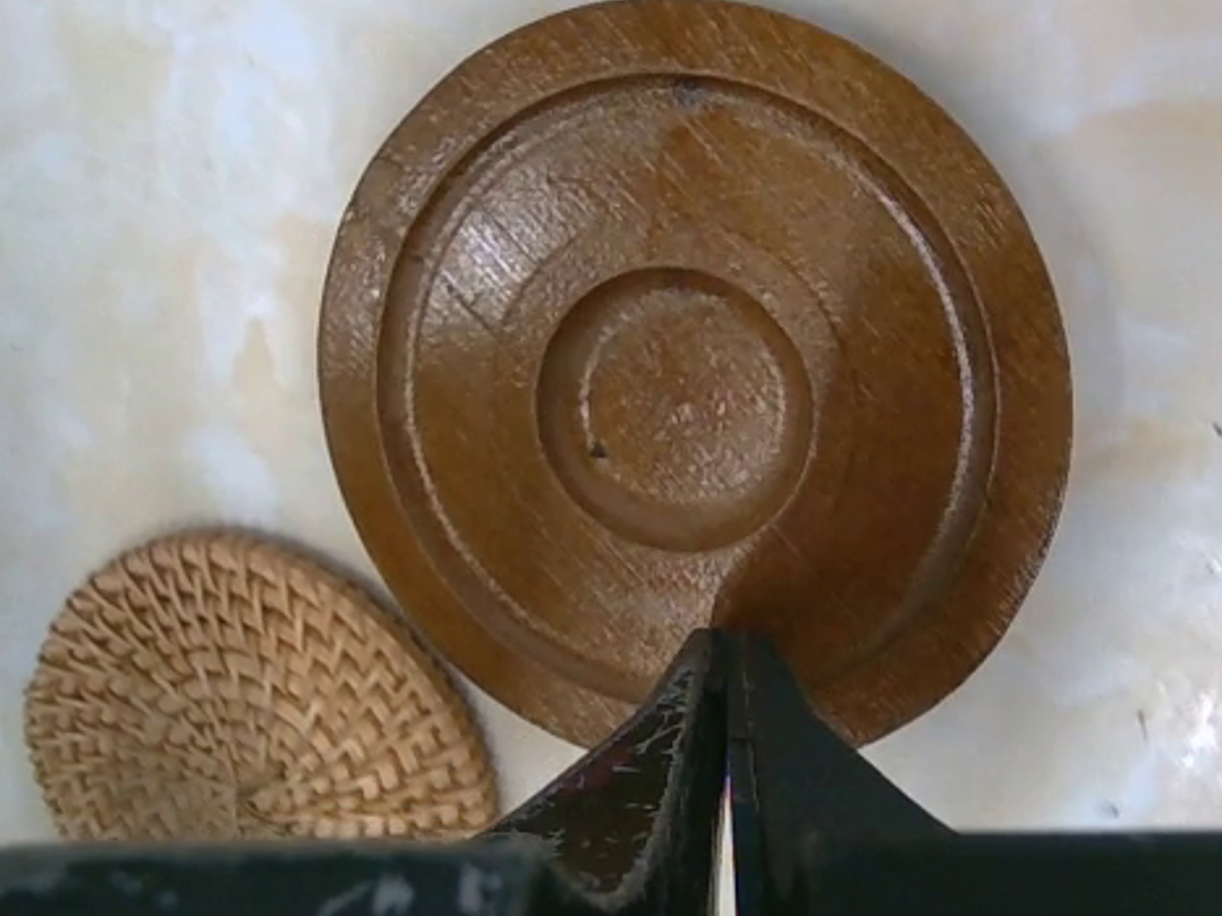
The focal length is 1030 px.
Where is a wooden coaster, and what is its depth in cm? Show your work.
Position in the image: (694, 338)
Opposite edges: (320, 373), (1066, 366)
Apparent span = √((1066 − 320)² + (373 − 366)²) = 746 px
True span ≈ 10.4 cm
Depth = focal length × true span ÷ apparent span = 1030 × 10.4 ÷ 746 = 14.4 cm
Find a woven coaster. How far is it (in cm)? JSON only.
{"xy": [223, 692], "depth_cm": 18.3}
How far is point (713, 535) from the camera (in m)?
0.14
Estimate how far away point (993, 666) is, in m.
0.15
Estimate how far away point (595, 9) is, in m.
0.13
